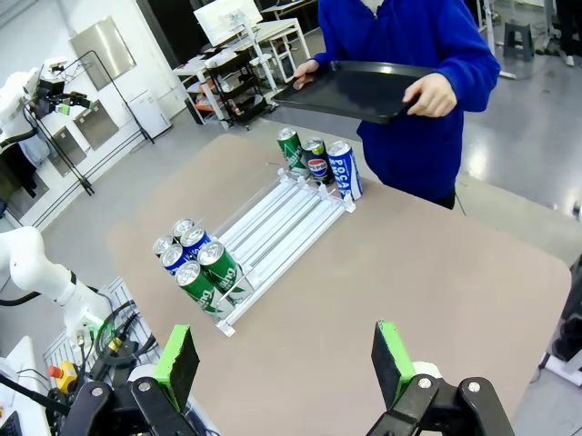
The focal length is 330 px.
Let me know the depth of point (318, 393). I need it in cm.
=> roughly 46.9 cm
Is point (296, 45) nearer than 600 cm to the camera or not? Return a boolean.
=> true
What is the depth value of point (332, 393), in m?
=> roughly 0.461 m
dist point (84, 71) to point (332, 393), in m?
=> roughly 4.414 m
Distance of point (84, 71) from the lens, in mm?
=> roughly 3225 mm
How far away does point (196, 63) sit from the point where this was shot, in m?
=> roughly 3.043 m
